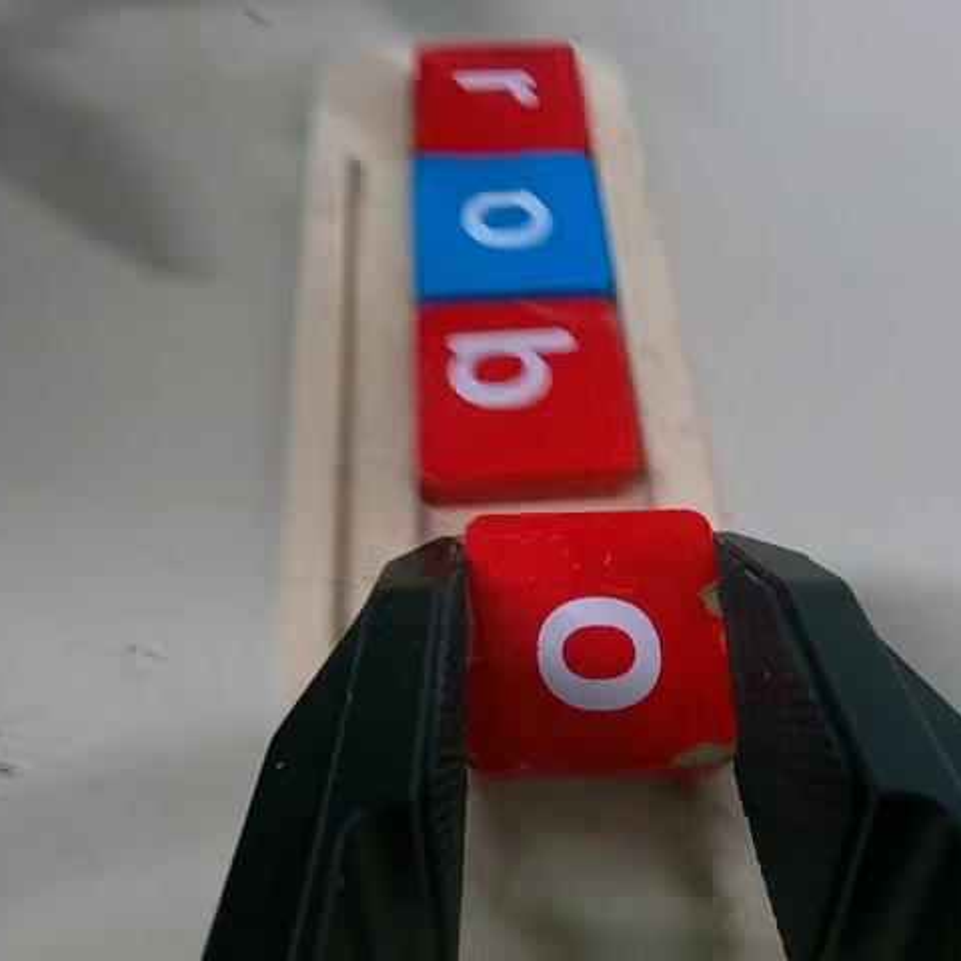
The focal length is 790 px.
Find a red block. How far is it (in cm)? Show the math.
Pixel: (597, 665)
Endpoints: (595, 512), (601, 774)
Apparent span = √((601 - 595)² + (774 - 512)²) = 262 px
Physical span ≈ 3.0 cm
Depth = focal length · physical span / apparent span = 790 · 3.0 / 262 = 9.0 cm
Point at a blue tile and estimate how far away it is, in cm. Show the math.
Pixel: (509, 225)
Endpoints: (414, 228), (602, 224)
Apparent span = √((602 - 414)² + (228 - 224)²) = 188 px
Physical span ≈ 3.0 cm
Depth = focal length · physical span / apparent span = 790 · 3.0 / 188 = 12.6 cm
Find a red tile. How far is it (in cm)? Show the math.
Pixel: (487, 99)
Endpoints: (417, 100), (581, 97)
Apparent span = √((581 - 417)² + (100 - 97)²) = 164 px
Physical span ≈ 3.0 cm
Depth = focal length · physical span / apparent span = 790 · 3.0 / 164 = 14.5 cm
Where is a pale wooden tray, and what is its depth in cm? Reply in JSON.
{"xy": [585, 869], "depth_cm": 9.0}
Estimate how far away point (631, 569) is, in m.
0.09
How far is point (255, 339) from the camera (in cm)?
12.5
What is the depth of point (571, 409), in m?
0.11
